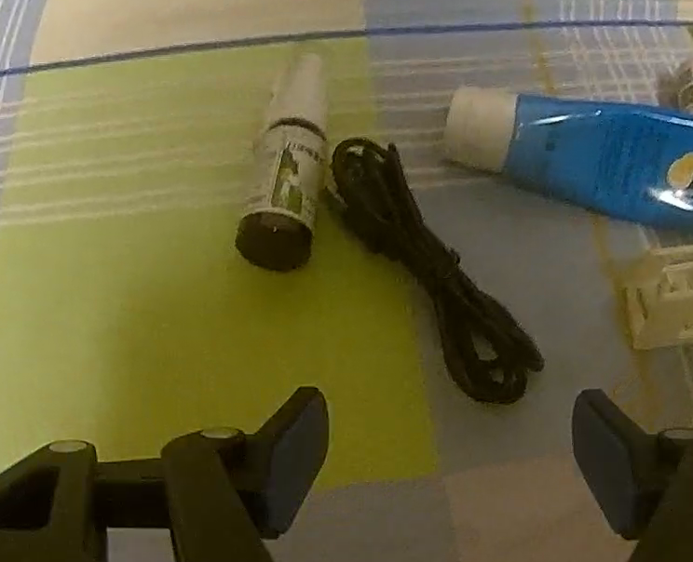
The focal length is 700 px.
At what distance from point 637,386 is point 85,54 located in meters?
0.249

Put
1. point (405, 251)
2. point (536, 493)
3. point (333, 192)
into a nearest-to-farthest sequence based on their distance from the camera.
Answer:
point (536, 493) → point (405, 251) → point (333, 192)

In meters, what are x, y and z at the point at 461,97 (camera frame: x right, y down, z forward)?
(0.038, -0.062, 0.228)

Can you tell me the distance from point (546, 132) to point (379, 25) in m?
0.093

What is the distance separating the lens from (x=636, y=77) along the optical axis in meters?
0.265

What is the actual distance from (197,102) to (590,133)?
146 millimetres

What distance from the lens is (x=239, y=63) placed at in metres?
0.265

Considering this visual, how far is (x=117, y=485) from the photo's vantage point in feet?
0.306

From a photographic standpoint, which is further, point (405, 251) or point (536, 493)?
point (405, 251)

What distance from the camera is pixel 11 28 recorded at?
0.901 feet

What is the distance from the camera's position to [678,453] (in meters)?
0.092

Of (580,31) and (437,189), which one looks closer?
(437,189)

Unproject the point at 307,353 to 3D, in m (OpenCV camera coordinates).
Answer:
(-0.012, 0.022, 0.216)

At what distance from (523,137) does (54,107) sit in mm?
183

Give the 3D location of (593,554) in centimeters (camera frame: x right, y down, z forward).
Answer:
(7.1, 8.3, 18.7)

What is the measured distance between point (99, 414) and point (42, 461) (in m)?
0.121

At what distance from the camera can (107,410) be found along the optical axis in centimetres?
20.8

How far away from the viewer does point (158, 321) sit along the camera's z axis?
22.1 centimetres

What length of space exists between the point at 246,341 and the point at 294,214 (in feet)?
0.141

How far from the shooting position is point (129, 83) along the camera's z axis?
262 mm

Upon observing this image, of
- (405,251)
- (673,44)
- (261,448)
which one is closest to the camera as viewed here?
(261,448)

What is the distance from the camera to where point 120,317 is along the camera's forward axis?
222mm

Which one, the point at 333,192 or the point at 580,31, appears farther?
the point at 580,31
